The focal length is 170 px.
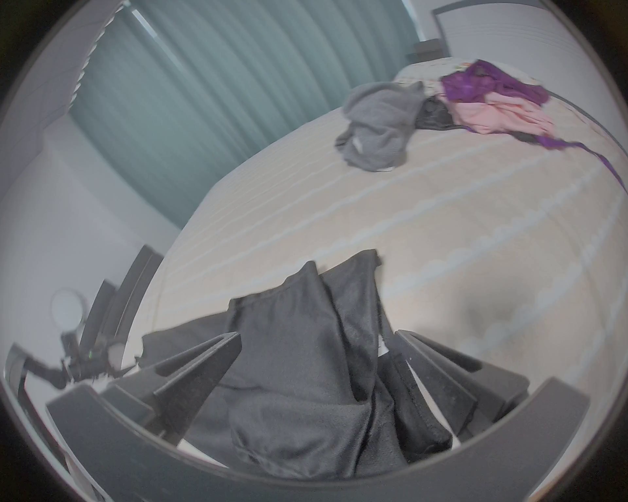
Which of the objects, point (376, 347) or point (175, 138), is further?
point (175, 138)

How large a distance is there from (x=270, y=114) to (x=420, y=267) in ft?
5.000

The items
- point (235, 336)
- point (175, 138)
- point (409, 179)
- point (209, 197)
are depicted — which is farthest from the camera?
point (175, 138)

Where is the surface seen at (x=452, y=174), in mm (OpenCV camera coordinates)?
(197, -109, 185)

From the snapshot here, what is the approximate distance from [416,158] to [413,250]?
18.6cm

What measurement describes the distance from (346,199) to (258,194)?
0.314 metres

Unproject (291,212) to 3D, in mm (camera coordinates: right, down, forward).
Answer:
(-41, -72, 315)

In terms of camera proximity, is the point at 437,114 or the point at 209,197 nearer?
the point at 437,114

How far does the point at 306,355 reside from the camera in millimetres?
148

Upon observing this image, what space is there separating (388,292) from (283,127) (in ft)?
4.948

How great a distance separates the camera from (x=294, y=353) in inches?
6.06

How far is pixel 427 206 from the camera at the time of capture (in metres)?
0.180

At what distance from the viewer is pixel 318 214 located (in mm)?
272

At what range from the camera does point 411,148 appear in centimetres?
26.0

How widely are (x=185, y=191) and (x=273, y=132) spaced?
1234 mm

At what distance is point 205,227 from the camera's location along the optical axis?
0.584 m

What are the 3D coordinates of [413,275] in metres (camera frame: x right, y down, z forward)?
(0.097, 0.023, 0.148)

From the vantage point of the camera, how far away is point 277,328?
0.180 metres

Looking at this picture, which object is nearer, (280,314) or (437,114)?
(280,314)

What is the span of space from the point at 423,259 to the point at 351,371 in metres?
0.124

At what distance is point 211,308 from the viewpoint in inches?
10.61

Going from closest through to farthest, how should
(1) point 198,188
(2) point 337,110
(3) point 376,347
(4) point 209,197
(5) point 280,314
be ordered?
1. (3) point 376,347
2. (5) point 280,314
3. (2) point 337,110
4. (4) point 209,197
5. (1) point 198,188

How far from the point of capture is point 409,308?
134 millimetres
